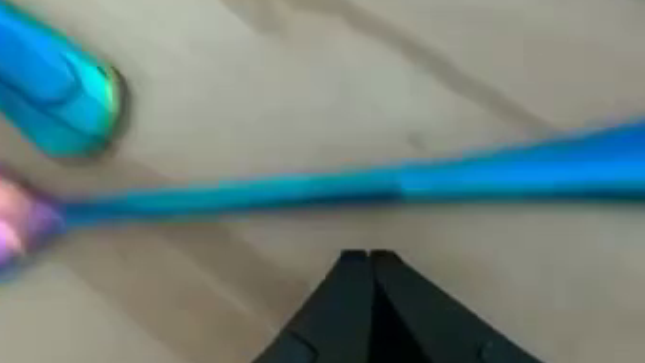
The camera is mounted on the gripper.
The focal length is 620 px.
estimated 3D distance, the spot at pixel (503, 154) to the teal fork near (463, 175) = 0.7 cm
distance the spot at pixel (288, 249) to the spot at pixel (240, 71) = 3.0 cm
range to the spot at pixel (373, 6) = 10.0 cm
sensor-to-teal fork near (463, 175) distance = 9.6 cm
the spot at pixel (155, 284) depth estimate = 10.1 cm
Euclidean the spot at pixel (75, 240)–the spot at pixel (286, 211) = 3.5 cm
